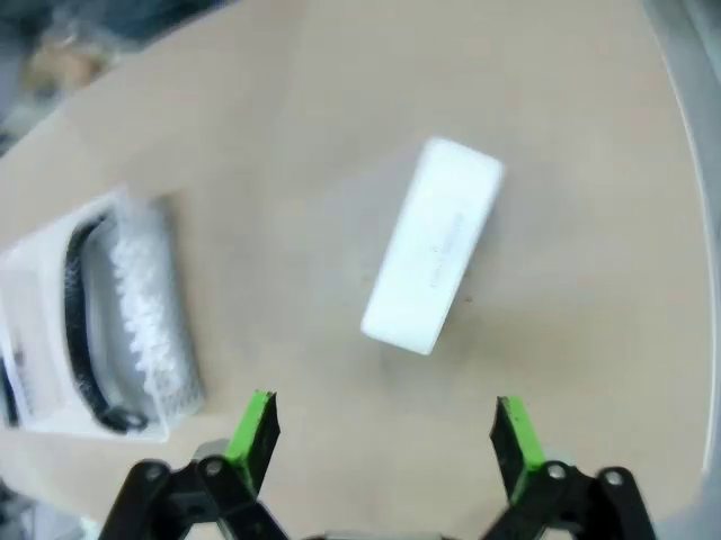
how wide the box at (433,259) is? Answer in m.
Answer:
Maybe 0.048m.
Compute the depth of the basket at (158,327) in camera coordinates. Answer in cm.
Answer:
Roughly 32.6cm.
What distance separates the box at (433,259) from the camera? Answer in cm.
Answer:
Somewhere near 23.7cm.
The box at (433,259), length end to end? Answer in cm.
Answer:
12.8cm end to end.
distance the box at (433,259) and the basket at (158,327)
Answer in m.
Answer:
I'd say 0.243m.
